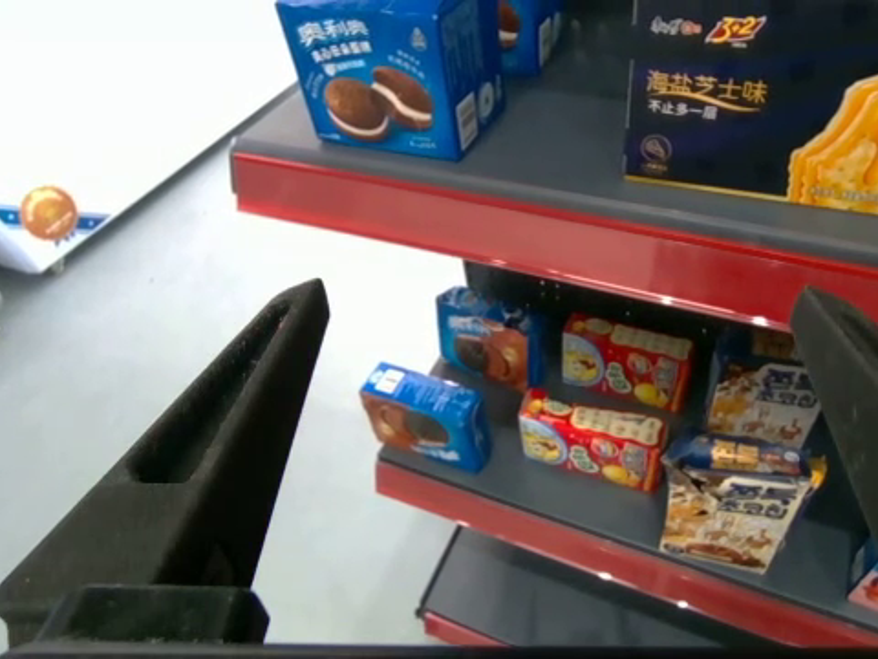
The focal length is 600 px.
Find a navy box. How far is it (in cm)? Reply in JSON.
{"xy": [396, 57], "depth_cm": 33.0}
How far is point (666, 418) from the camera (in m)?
0.673
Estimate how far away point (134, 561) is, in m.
0.069
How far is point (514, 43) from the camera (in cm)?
41.9
